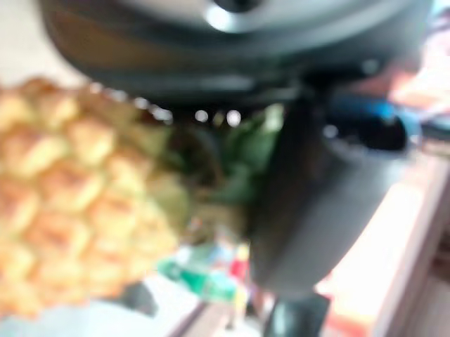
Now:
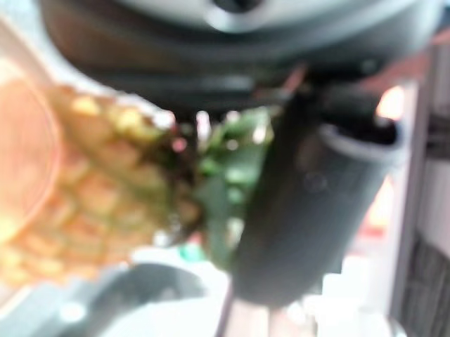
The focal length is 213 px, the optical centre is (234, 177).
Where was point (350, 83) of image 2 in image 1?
on the gripper
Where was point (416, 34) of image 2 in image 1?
on the gripper
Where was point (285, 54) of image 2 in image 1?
on the gripper
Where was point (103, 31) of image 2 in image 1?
on the gripper
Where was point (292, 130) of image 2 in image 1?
on the gripper
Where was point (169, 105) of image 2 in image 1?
on the gripper
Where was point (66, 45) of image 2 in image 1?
on the gripper
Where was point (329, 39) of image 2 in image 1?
on the gripper
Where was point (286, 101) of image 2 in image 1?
on the gripper
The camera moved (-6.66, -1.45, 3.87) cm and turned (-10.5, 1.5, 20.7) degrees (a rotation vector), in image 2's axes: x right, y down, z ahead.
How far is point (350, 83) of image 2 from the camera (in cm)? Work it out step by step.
Same point in image 1: it moves with the camera, so can't triangulate
Depth by eye ≈ 5.0 cm
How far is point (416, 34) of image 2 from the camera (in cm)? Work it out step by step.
Same point in image 1: it moves with the camera, so can't triangulate
Depth by eye ≈ 4.2 cm
